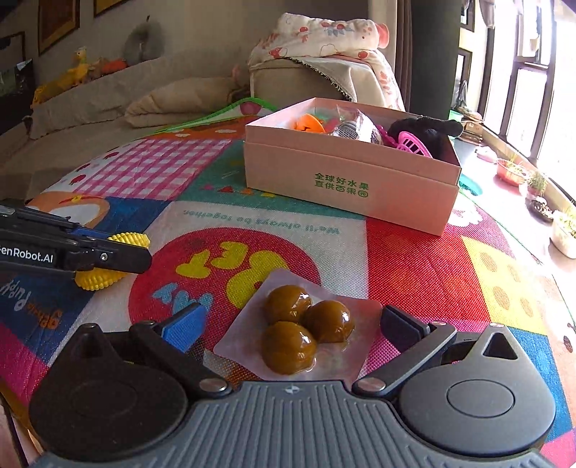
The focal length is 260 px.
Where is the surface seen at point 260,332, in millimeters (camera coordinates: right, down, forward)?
(-18, 52, 146)

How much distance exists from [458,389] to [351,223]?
0.190 metres

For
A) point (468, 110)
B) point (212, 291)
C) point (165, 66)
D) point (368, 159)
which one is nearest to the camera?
point (212, 291)

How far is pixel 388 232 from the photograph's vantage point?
22.0 centimetres

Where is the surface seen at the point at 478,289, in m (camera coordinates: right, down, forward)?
(0.147, 0.037, 0.171)

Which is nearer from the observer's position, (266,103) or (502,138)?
(266,103)

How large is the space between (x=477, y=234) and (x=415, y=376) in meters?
0.240

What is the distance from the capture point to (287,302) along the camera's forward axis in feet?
0.442

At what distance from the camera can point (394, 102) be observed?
523 millimetres

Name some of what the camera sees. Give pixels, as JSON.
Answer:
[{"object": "window strip", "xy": [532, 64]}]

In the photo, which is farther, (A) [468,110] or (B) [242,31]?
(A) [468,110]

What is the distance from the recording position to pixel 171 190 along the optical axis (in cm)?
27.8

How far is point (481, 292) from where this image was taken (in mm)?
168

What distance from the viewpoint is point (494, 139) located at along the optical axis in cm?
226.6

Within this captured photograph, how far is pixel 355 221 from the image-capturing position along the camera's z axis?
0.764 feet

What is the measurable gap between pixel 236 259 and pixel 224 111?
0.448 metres

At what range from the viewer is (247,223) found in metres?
0.230

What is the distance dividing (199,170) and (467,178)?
1500 mm
